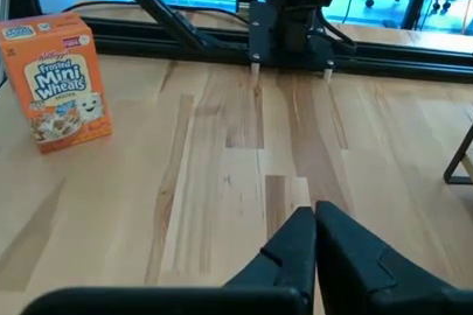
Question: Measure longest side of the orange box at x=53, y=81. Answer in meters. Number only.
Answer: 0.125

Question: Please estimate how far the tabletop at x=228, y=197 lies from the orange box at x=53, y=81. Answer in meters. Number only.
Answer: 0.192

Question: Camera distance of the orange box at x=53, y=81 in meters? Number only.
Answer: 0.341

